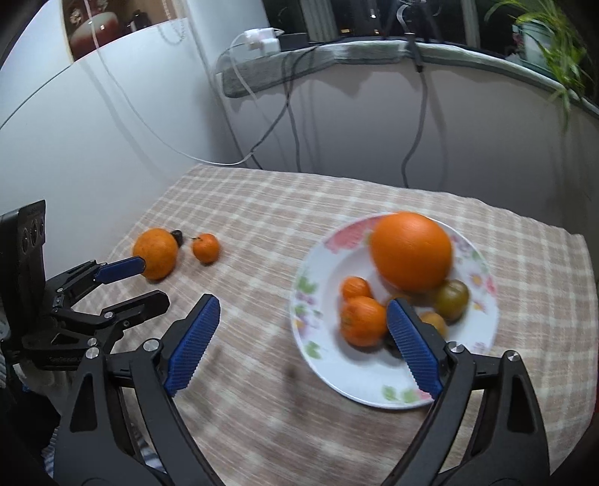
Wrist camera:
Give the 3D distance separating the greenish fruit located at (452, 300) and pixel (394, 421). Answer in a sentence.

Measured point to point, the greenish fruit located at (452, 300) and pixel (394, 421) are 4 inches apart.

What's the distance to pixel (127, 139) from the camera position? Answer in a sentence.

Seen from the camera, pixel (127, 139) lies at a depth of 14 inches.

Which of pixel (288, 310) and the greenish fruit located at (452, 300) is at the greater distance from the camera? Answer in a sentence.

Between pixel (288, 310) and the greenish fruit located at (452, 300), the object deeper in the scene is pixel (288, 310).

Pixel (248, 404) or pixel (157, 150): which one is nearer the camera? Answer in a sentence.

Of pixel (157, 150) and pixel (248, 404), the one nearer the lens is pixel (248, 404).

